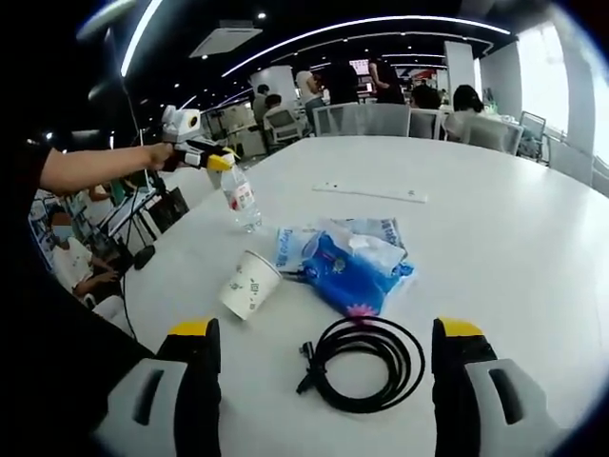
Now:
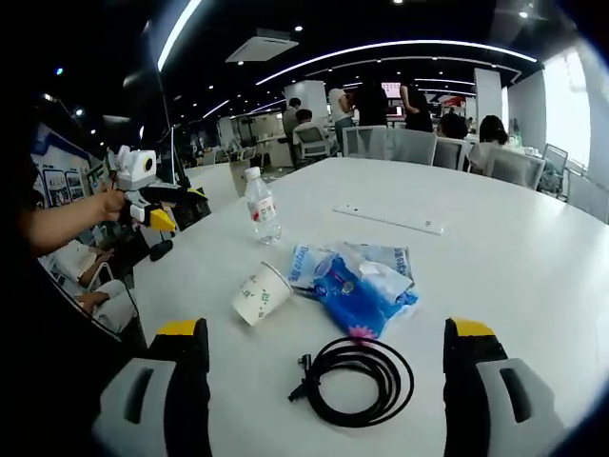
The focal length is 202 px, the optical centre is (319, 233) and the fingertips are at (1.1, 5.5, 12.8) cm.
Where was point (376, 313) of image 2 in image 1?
[373, 288]
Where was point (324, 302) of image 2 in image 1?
[316, 284]
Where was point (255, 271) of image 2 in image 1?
[241, 262]
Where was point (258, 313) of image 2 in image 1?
[249, 305]
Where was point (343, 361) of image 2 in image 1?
[346, 343]
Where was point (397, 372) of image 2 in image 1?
[405, 349]
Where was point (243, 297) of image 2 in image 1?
[231, 291]
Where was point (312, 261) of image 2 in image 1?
[298, 243]
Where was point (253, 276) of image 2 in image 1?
[239, 267]
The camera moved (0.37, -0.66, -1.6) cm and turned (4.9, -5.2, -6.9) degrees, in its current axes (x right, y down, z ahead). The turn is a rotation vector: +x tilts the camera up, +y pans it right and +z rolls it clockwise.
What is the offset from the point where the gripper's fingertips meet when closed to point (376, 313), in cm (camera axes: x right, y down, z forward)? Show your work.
In image 1: (373, 288)
Lens distortion: too large to triangulate
Depth ≈ 23.0 cm
Right of the camera ≈ 7.1 cm
Down from the camera ≈ 10.0 cm
Offset = (right, down, depth) − fingertips = (7.1, 10.0, 23.0) − (1.1, 5.5, 12.8) = (6.0, 4.5, 10.2) cm
Between the fingers? no
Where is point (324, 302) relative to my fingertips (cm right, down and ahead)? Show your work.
In image 1: (316, 284)
Lens distortion: small
With the camera's turn undone = (316, 284) rotated by (-4.9, 5.2, 6.9) degrees = (327, 303)
Parallax in x = 327 − 324 = 3 px, too small to triangulate
Depth ≈ 28.4 cm
Right of the camera ≈ 0.6 cm
Down from the camera ≈ 10.2 cm
Offset = (right, down, depth) − fingertips = (0.6, 10.2, 28.4) − (1.1, 5.5, 12.8) = (-0.5, 4.7, 15.6) cm
Between the fingers? no
